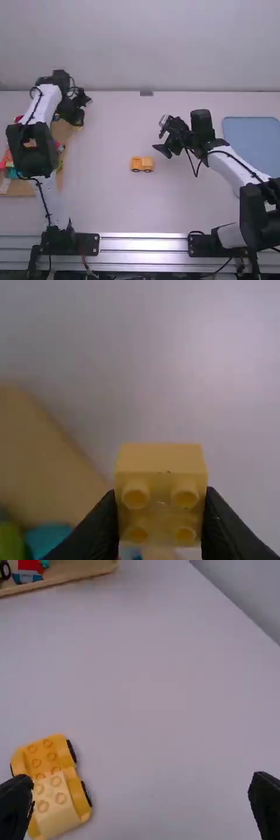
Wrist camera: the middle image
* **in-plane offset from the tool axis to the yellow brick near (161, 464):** left 0 mm / up 20 mm
